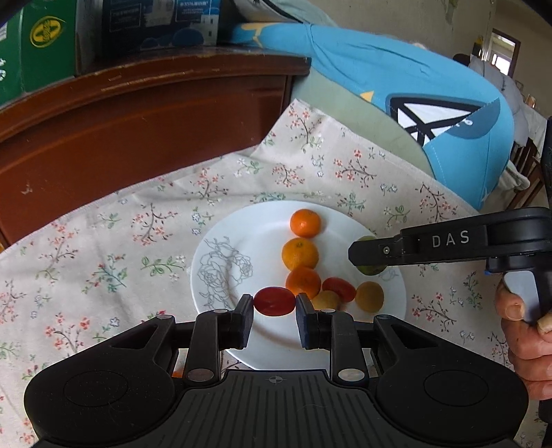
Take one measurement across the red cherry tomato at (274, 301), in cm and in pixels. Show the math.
True size ≈ 1.8 cm
Opposite edges: (274, 286), (274, 316)
Size in the image = 316 − 286 = 30 px
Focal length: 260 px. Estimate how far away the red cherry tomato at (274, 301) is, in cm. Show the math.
Depth = focal length × true size ÷ size in the image = 260 × 1.8 ÷ 30 = 15.6 cm
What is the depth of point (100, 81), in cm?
16.5
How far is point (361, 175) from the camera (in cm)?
32.1
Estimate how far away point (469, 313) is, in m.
0.231
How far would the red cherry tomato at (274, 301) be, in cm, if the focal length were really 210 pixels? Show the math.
Depth = focal length × true size ÷ size in the image = 210 × 1.8 ÷ 30 = 12.6 cm
